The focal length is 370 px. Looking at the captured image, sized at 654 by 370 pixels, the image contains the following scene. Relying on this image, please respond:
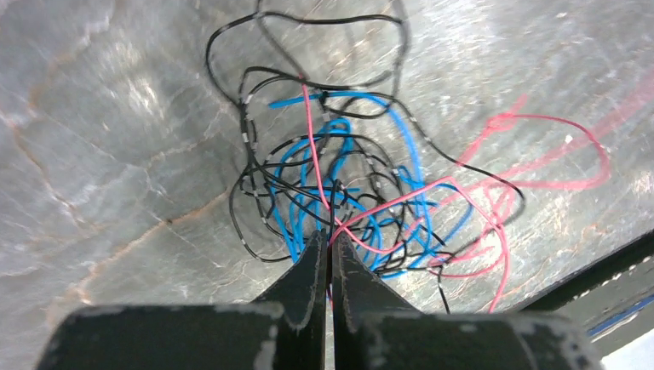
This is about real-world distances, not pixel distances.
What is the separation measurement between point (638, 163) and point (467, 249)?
5.46 inches

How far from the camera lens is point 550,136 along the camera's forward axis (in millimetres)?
210

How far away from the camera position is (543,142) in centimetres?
21.1

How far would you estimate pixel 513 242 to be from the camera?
0.241 meters

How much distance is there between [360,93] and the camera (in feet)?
0.538

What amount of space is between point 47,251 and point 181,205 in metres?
0.056

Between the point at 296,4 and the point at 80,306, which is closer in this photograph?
the point at 296,4

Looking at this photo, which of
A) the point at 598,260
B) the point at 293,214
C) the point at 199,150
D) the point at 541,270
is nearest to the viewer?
the point at 199,150

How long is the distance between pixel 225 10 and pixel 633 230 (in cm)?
33.1

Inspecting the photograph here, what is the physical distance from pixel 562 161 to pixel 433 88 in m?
0.111

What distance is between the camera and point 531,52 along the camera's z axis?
18.2cm

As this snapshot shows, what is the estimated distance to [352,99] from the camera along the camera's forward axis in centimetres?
16.4

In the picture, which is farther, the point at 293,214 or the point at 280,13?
the point at 293,214

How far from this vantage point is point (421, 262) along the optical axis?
0.221m

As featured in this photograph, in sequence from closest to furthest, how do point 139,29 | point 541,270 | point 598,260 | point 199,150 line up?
point 139,29
point 199,150
point 541,270
point 598,260

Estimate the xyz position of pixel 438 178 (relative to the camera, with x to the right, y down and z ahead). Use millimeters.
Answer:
(60, -4, 198)

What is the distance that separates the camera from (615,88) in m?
0.210

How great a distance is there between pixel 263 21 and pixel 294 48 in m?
0.015

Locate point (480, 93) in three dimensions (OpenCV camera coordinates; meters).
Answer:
(0.077, -0.046, 0.183)

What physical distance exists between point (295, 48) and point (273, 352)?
0.134 metres

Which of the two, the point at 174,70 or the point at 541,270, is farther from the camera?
the point at 541,270

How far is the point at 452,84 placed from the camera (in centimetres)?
17.6

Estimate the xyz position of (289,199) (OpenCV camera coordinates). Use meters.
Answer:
(-0.018, 0.007, 0.175)
